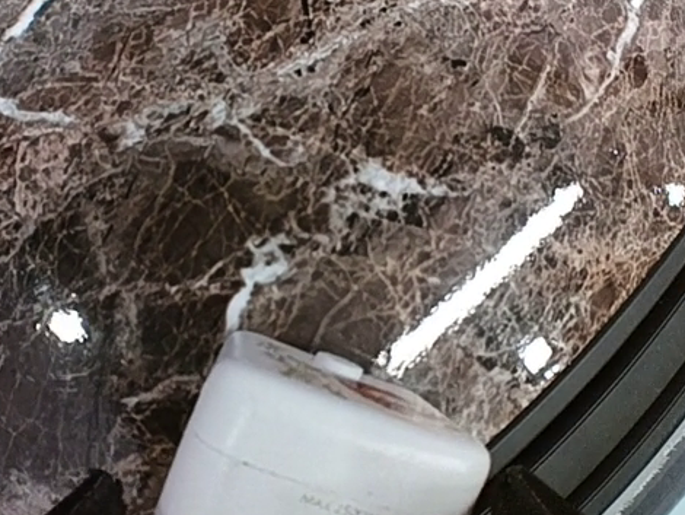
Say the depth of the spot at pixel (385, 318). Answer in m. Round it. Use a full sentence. The spot at pixel (385, 318) has a depth from the camera of 0.14 m.
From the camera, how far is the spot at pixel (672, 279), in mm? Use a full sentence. Looking through the camera, the spot at pixel (672, 279) is about 158 mm away.
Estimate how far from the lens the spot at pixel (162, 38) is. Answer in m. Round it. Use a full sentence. The spot at pixel (162, 38) lies at roughly 0.13 m from the camera.
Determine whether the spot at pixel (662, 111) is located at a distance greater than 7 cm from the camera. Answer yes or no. Yes.
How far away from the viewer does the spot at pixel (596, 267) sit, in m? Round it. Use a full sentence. The distance between the lens and the spot at pixel (596, 267) is 0.15 m.
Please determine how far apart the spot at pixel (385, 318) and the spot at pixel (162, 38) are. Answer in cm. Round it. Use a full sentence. A string stretched from the spot at pixel (385, 318) to the spot at pixel (162, 38) would measure 10 cm.
